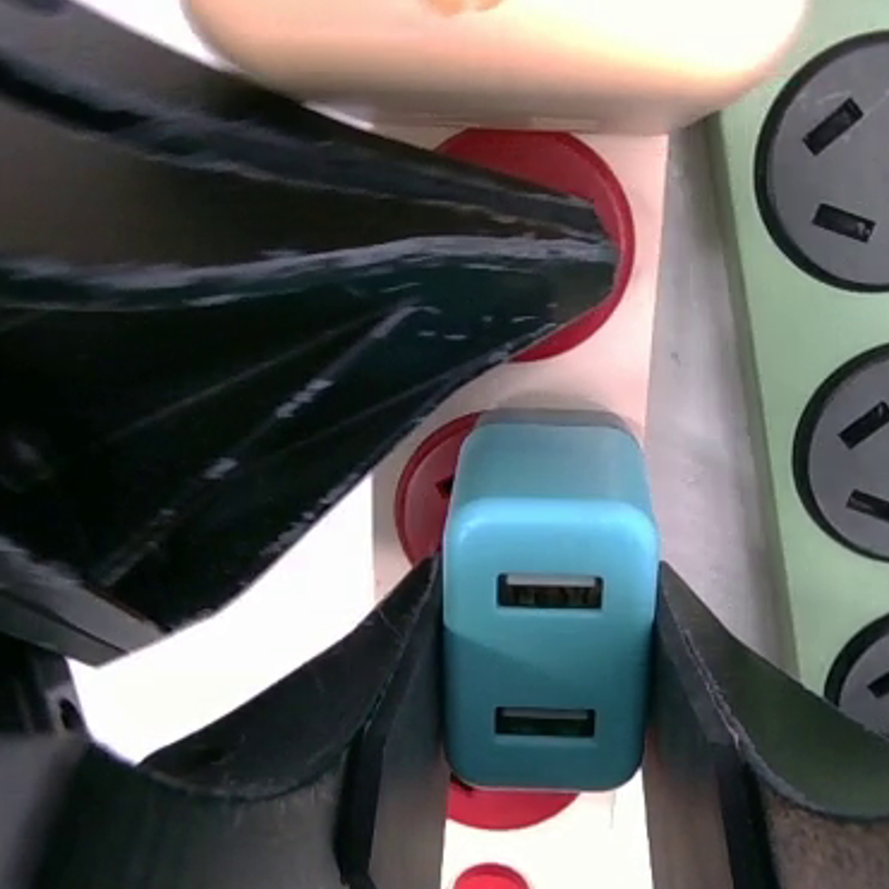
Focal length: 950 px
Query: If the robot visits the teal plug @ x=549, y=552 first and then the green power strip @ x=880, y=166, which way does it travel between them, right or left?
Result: right
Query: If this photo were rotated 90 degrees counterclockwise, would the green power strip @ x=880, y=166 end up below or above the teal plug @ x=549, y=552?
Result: above
